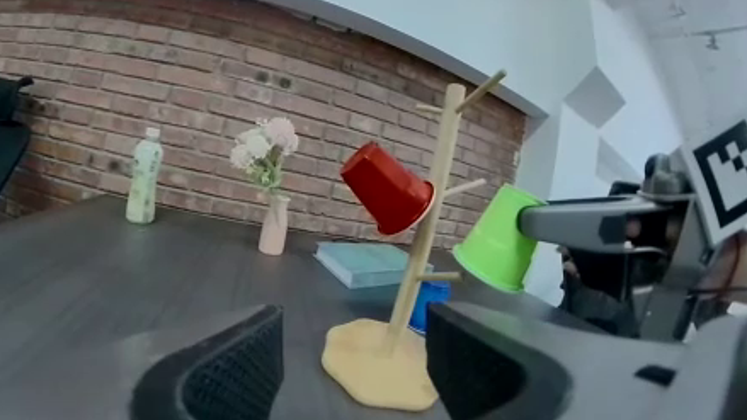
* **the red cup located at 395,198 end-to-end length:** 3.4 inches
* **the red cup located at 395,198 est. width:** 2.1 inches
* **the red cup located at 395,198 depth (from camera):** 9.1 inches
